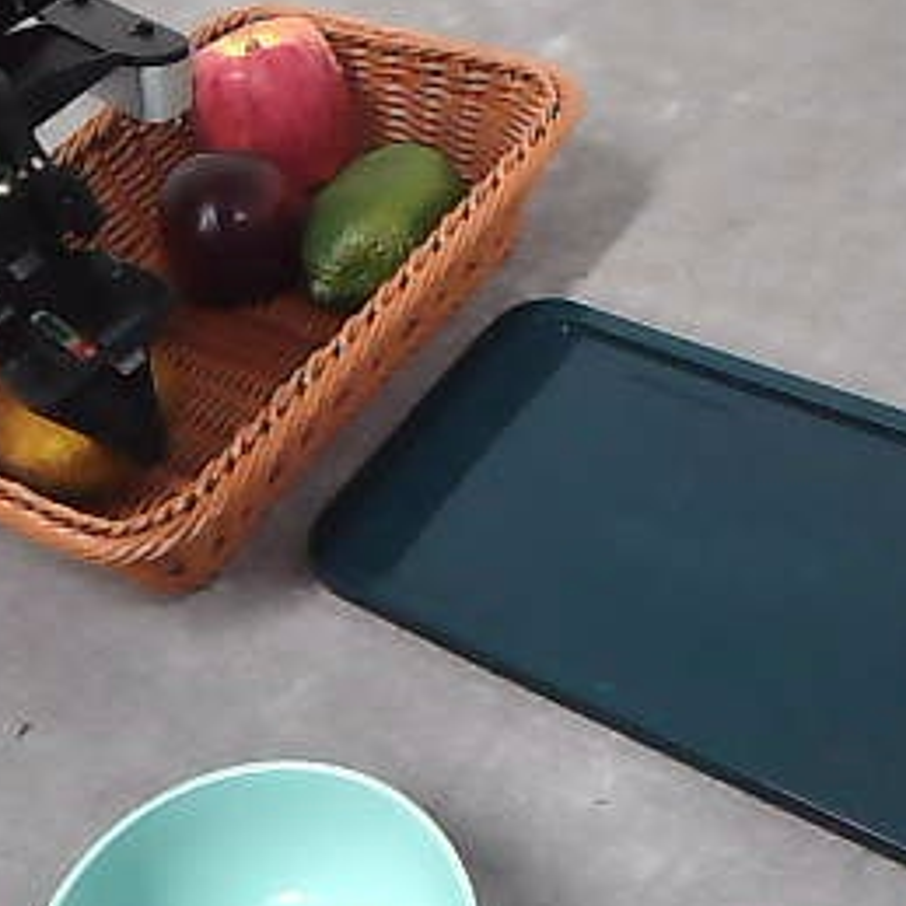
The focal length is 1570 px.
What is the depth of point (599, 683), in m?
0.51
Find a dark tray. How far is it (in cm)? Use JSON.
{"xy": [893, 620], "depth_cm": 50.6}
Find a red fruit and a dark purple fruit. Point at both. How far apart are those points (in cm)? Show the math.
Red fruit: pixel (271, 96), depth: about 64.2 cm
Dark purple fruit: pixel (232, 218), depth: about 61.2 cm
Gap across the image: about 5.6 cm
Depth gap = 64.2 - 61.2 = 3.0 cm
Total distance = sqrt(gap across the image^2 + depth gap^2) = sqrt(5.6^2 + 3.0^2) = 6.4 cm
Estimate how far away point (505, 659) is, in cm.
51.6
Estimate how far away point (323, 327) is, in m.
0.63
